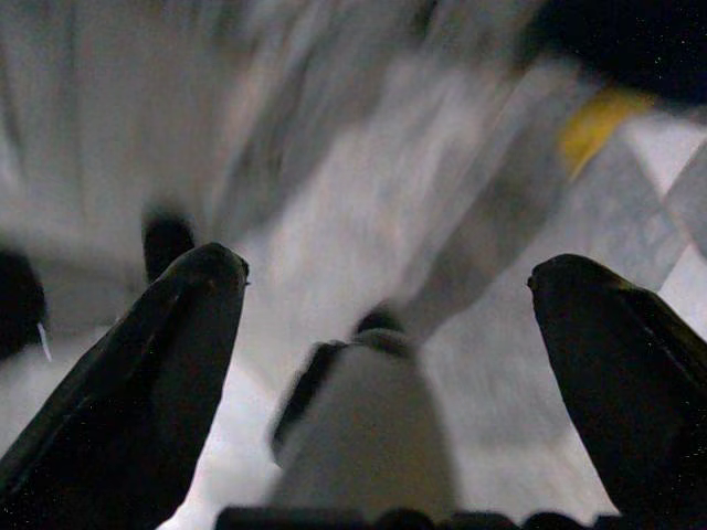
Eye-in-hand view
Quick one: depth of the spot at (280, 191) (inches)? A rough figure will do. about 24 in
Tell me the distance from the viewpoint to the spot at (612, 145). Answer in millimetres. about 561 mm
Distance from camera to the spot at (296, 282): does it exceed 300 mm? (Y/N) Y
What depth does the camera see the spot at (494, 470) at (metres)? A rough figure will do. about 0.58 m
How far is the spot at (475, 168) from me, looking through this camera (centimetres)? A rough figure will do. about 58 cm
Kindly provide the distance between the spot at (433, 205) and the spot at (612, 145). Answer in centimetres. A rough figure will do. about 23 cm
